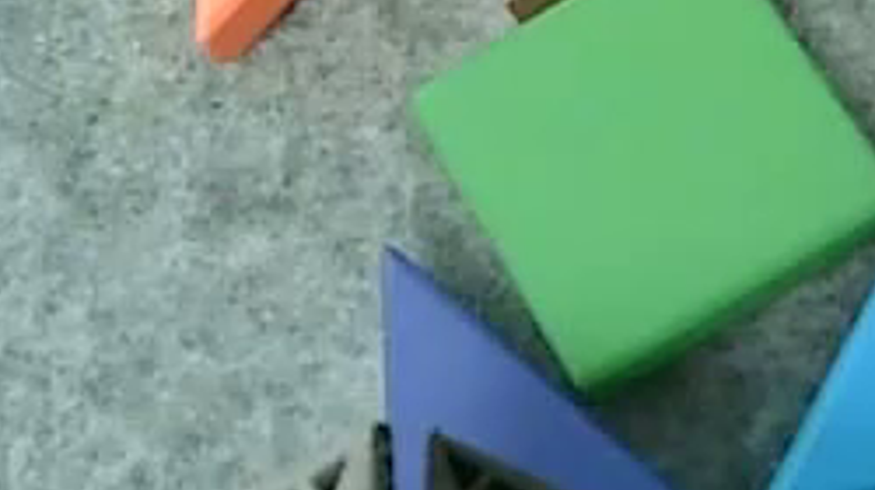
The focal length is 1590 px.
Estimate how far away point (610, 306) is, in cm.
14.7
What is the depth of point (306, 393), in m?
0.161
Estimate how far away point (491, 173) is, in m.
0.151
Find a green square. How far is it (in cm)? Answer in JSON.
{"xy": [663, 166], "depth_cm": 14.9}
